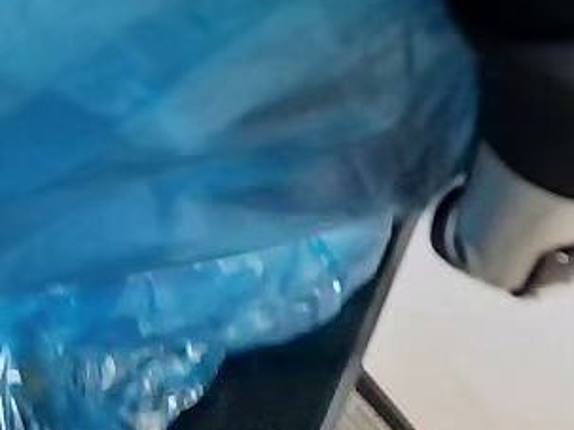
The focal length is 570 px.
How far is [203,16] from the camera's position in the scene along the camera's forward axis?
0.411ft

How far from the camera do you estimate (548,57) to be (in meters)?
0.074

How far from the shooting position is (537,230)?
0.105 m

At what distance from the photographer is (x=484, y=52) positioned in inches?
3.18

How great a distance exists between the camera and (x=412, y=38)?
0.094 metres

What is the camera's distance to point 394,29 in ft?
0.327

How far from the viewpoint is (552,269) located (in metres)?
0.117

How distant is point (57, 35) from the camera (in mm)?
131

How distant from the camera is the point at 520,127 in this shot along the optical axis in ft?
0.286
